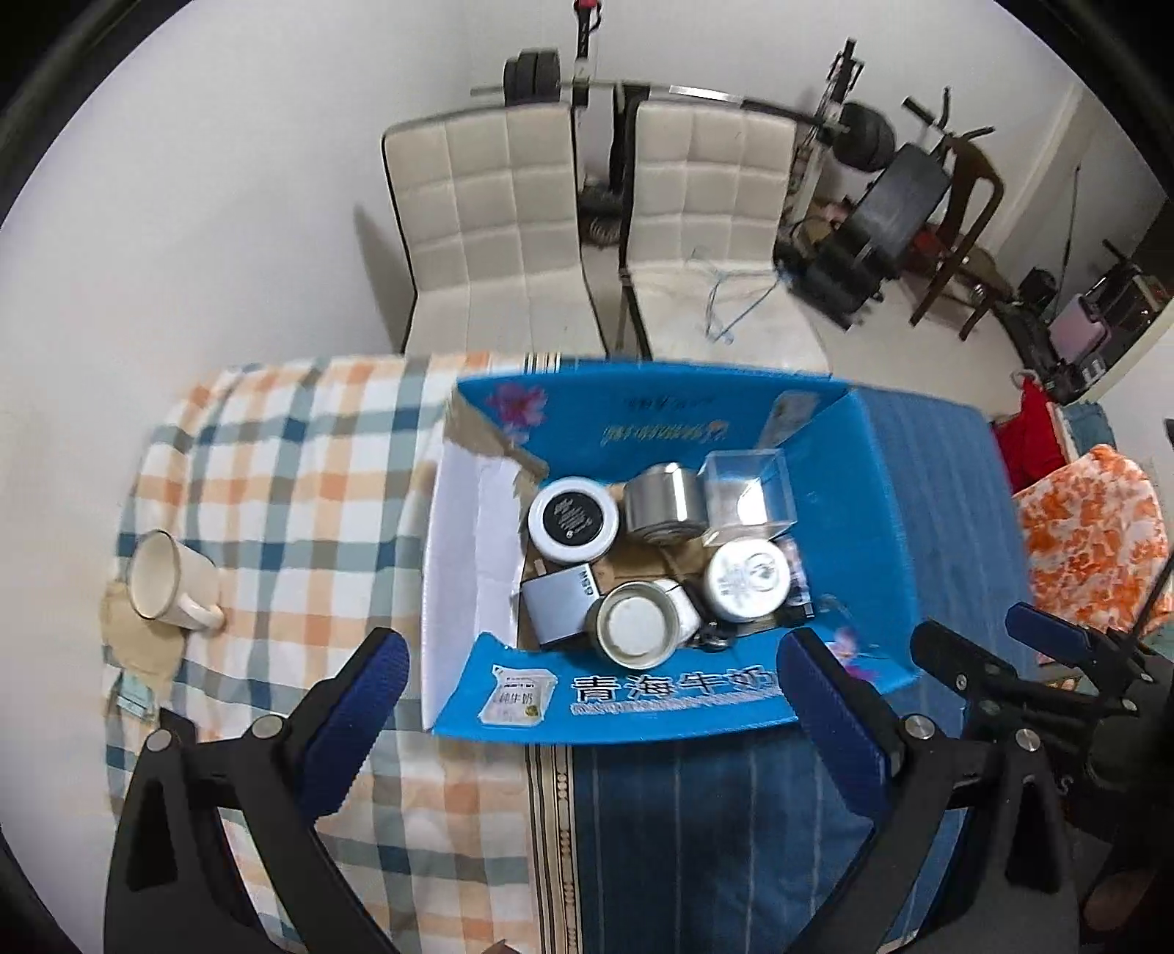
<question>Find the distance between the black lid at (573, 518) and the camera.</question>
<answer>about 33.5 cm</answer>
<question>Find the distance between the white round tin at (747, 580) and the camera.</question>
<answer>about 30.6 cm</answer>
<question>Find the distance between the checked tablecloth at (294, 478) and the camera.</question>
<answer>about 36.5 cm</answer>
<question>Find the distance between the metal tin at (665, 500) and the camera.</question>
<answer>about 31.2 cm</answer>
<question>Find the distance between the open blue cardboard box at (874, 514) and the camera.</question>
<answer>about 27.4 cm</answer>
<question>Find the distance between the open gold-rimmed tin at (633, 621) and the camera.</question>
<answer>about 28.4 cm</answer>
